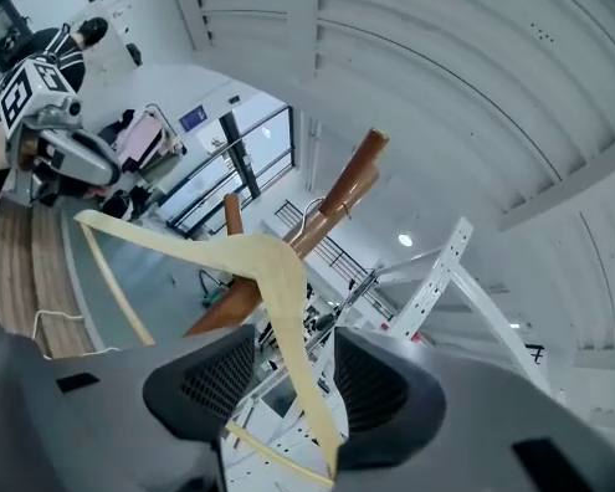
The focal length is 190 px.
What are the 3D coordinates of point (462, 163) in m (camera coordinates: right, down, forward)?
(1.105, -0.556, 1.049)

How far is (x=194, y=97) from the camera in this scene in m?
2.122

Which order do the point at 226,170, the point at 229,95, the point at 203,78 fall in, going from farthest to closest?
the point at 226,170, the point at 229,95, the point at 203,78

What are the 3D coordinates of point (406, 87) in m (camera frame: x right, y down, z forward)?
(0.674, -1.015, 0.915)

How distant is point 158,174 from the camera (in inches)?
88.11

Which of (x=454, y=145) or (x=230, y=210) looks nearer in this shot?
(x=230, y=210)

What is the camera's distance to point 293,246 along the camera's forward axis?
0.597 ft

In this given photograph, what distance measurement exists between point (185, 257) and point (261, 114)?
470.9 cm

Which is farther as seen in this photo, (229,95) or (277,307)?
(229,95)

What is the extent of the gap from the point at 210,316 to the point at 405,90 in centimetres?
153.2

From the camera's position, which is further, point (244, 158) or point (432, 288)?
point (244, 158)

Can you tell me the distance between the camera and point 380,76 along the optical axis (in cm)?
95.9

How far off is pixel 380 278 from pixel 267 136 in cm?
479.6

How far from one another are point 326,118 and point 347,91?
13.70 inches

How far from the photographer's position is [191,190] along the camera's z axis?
3.781 metres

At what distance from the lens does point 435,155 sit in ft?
3.824

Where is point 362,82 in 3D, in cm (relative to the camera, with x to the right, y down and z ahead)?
(42.5, -118.3, 106.9)

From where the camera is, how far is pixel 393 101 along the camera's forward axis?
1051 mm

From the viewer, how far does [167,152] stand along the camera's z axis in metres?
2.100

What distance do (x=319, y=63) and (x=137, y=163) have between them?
2352 millimetres

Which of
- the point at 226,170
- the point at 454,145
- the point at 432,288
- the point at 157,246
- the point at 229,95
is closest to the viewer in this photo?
the point at 157,246

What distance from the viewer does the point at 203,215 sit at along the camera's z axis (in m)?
4.695

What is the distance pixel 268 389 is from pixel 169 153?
313.9cm
